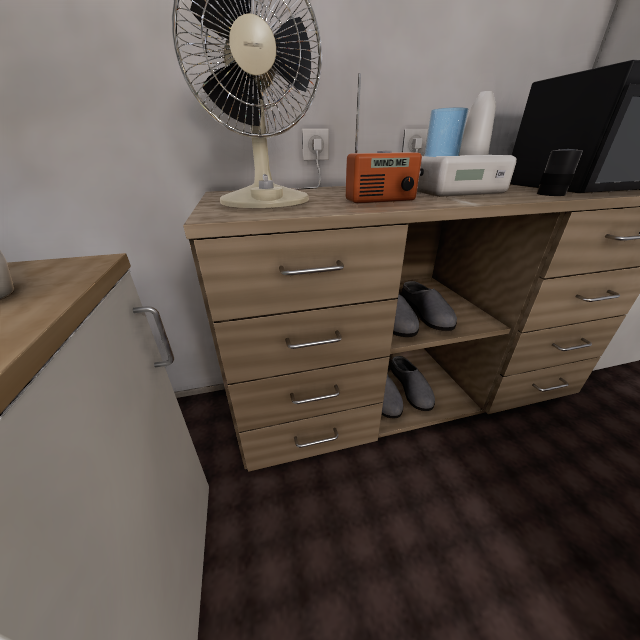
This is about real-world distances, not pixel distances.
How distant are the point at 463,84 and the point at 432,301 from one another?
0.698 metres

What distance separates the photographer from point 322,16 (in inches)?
29.78

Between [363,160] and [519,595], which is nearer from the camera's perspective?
[363,160]

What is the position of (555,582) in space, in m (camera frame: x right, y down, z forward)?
(0.571, 0.636, 0.699)

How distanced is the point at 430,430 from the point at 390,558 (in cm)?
45.4

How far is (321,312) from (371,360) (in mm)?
216

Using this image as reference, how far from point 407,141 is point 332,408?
88.9 cm

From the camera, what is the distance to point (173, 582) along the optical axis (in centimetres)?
50.1

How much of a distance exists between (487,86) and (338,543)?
145.5 centimetres

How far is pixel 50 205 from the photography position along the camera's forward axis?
81.1cm

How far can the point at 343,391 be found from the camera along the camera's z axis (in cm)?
80.0

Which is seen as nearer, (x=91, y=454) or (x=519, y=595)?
(x=91, y=454)

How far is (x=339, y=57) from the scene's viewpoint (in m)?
0.807

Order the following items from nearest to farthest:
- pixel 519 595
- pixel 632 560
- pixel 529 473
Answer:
pixel 519 595 → pixel 632 560 → pixel 529 473

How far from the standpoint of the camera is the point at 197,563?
0.642 meters

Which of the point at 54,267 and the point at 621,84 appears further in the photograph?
the point at 621,84

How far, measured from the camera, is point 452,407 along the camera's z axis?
1.071 metres

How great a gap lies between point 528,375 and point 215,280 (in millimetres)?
1047

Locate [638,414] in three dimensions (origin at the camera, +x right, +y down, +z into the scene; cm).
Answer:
(124.9, 37.1, 113.1)

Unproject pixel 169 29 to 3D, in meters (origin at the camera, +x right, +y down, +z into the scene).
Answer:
(-0.365, -0.705, 0.700)

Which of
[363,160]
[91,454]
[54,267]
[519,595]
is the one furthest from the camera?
[519,595]

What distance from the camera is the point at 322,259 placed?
59.2 centimetres

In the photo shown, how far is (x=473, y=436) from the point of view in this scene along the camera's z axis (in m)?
1.053
